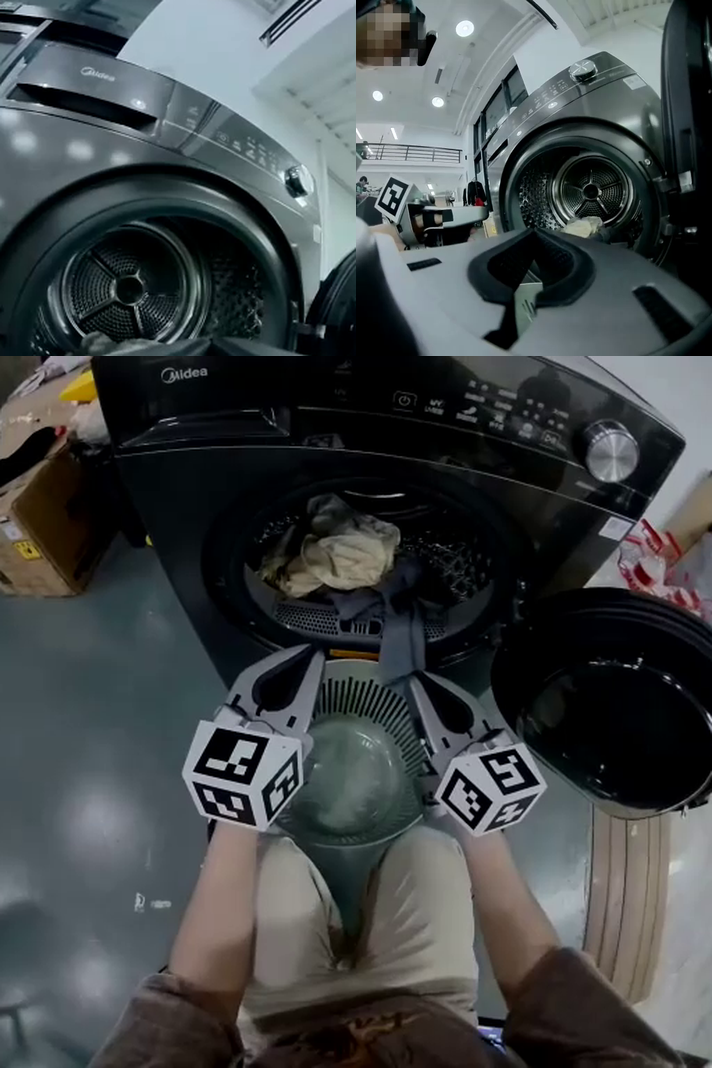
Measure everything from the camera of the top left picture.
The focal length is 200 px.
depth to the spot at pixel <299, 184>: 0.34 meters.
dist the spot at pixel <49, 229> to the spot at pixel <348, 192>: 3.76 meters.
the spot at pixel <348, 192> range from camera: 2.61 meters.
